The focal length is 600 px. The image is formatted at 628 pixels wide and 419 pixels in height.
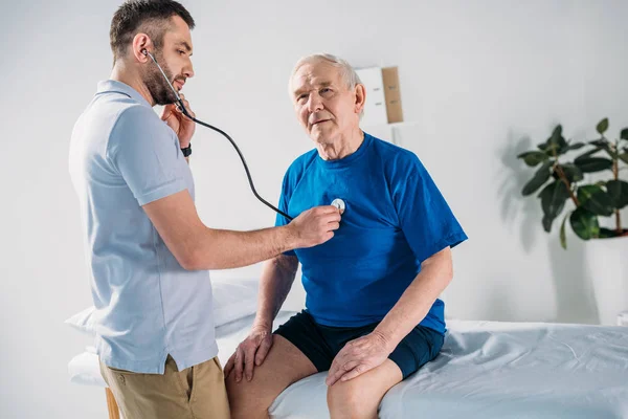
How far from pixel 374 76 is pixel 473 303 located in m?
1.31

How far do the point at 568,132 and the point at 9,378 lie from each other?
123 inches

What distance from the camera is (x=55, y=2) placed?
295 cm

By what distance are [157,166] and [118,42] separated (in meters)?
0.40

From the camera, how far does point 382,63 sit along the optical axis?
10.3 feet

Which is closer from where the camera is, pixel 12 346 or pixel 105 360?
pixel 105 360

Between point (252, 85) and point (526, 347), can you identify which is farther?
point (252, 85)

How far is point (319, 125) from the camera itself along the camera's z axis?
1575mm

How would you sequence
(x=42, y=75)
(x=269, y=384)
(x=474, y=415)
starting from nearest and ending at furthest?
(x=474, y=415) < (x=269, y=384) < (x=42, y=75)

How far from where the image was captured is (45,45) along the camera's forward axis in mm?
2945

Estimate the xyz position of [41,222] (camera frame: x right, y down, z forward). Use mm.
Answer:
(-1342, 64, 2969)

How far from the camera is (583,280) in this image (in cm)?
329

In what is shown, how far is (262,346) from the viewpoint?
156cm

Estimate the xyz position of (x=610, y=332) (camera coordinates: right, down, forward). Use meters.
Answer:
(0.78, 0.32, 1.59)

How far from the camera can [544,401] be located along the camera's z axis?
1.21m

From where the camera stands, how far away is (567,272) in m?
3.28

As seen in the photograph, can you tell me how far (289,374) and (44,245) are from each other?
6.40ft

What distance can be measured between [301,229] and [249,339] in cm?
38

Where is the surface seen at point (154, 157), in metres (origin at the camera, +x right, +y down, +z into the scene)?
(-0.31, -0.10, 1.19)

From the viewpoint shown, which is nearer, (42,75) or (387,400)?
(387,400)

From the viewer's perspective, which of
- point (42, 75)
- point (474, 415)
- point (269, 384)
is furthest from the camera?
point (42, 75)

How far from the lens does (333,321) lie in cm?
155

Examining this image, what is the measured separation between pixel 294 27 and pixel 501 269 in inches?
66.7
